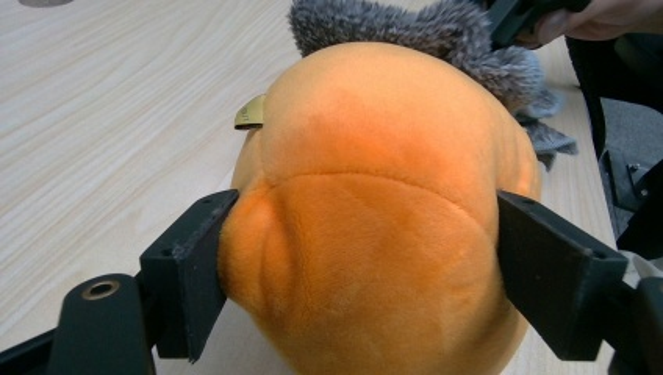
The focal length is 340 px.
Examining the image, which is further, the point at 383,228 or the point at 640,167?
the point at 640,167

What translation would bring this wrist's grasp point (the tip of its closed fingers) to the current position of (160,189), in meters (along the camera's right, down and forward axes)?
(-0.109, -0.006, 0.082)

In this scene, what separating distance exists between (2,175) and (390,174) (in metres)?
0.235

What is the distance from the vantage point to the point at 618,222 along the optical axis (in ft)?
3.538

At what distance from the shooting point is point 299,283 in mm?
71

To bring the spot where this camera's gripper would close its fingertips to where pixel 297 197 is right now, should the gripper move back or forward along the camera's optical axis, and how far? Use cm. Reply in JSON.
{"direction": "back", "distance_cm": 4.1}

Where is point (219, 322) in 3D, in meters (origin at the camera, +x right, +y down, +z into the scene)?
(-0.050, 0.060, 0.151)

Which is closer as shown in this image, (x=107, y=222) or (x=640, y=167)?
(x=107, y=222)

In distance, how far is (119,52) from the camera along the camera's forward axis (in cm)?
28.5

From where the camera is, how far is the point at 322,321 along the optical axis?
0.070m

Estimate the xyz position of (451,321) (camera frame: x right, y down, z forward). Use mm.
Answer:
(24, 27, 69)

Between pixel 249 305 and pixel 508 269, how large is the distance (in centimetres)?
6.1

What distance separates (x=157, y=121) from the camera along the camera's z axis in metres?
0.233

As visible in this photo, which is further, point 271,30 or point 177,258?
point 271,30

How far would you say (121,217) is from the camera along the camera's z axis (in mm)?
181

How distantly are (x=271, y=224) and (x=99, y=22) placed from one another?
35.4 cm

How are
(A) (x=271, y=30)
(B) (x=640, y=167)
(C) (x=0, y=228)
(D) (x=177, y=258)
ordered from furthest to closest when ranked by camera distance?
(B) (x=640, y=167)
(A) (x=271, y=30)
(C) (x=0, y=228)
(D) (x=177, y=258)

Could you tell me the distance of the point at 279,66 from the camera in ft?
0.954

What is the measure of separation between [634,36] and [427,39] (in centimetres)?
28.0

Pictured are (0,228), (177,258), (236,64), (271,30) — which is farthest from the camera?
(271,30)

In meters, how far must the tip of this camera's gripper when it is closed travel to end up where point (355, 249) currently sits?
0.045

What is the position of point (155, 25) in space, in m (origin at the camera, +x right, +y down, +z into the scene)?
(-0.167, -0.154, 0.319)

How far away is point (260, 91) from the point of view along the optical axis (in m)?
0.266

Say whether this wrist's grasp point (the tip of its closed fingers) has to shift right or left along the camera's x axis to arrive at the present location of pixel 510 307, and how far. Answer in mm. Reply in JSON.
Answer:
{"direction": "right", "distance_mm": 34}

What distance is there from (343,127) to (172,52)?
0.913ft

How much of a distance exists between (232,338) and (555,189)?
0.216 meters

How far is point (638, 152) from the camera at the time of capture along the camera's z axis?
1303 mm
